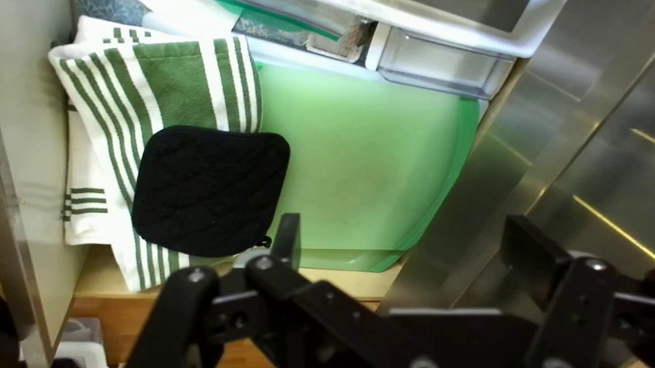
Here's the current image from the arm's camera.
From the lens, pixel <26, 322> is about 371 millimetres away.
In terms of distance to the camera, between pixel <606, 127> and the green mat at <358, 163> the larger belongs to the green mat at <358, 163>.
Between pixel <266, 318> and pixel <315, 273>, the more distant from the lens is pixel <315, 273>.
Of the pair pixel <246, 325> and pixel <28, 158>, the one farther out is pixel <28, 158>.
The actual distance between pixel <315, 273> and the green mat at <358, 163> is close to 227 millimetres.
The distance of pixel <606, 127> from pixel <26, 322> is about 510 millimetres.
From pixel <555, 102> to pixel <246, 325> it is 251 millimetres.
The scene depth at pixel <555, 102> is 259 millimetres.
